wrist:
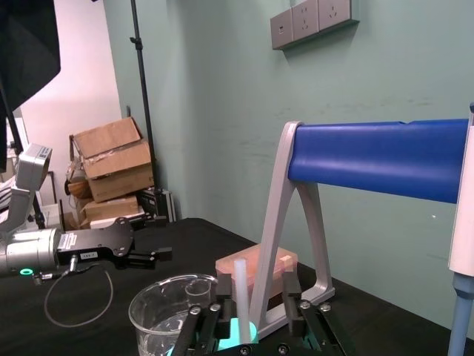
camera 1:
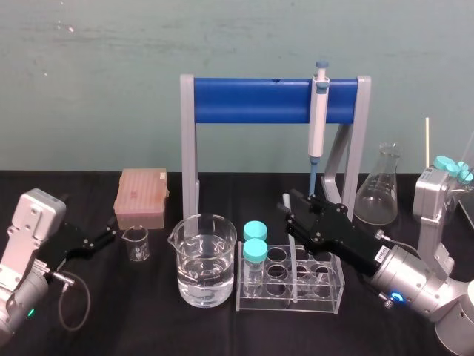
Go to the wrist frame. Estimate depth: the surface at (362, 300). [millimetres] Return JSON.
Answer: {"answer_mm": 439}
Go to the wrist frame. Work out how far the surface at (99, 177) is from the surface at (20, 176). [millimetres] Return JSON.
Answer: {"answer_mm": 1484}
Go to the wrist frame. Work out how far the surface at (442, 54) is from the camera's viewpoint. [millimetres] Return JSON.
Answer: {"answer_mm": 539}
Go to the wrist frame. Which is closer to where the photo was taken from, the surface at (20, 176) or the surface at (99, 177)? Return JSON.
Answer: {"answer": "surface at (20, 176)"}
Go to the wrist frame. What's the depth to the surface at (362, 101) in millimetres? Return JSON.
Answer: {"answer_mm": 686}
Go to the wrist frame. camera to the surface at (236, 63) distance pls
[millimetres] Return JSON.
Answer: {"answer_mm": 1041}
